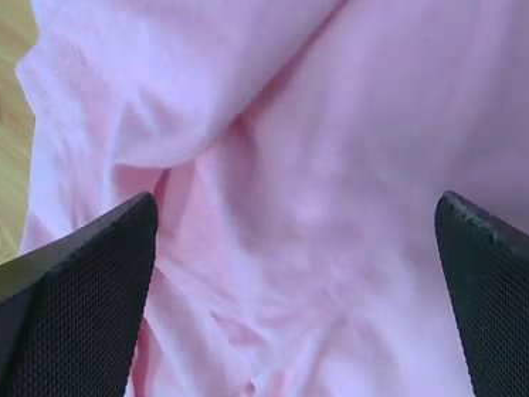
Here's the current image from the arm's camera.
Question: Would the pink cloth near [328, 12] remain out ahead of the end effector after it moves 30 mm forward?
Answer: yes

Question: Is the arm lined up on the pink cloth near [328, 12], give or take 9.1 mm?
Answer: no

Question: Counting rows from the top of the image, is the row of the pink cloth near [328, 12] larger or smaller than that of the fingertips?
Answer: smaller

